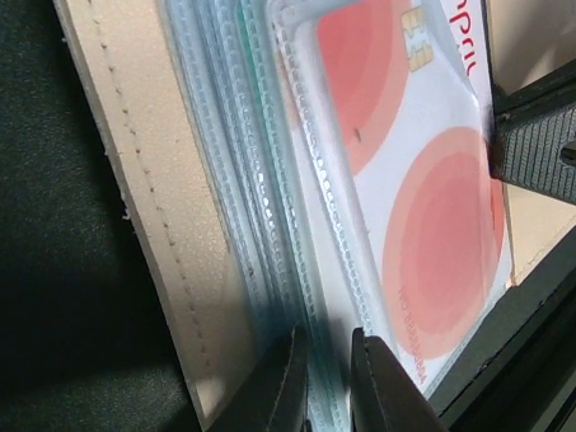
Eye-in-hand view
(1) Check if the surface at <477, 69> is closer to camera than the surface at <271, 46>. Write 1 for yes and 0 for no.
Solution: 0
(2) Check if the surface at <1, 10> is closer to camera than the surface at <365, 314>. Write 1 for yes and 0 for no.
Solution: 1
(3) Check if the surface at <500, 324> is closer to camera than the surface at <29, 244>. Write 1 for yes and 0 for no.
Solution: 0
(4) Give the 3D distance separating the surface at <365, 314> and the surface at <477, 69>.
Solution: around 64 mm
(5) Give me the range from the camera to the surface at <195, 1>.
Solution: around 70 mm
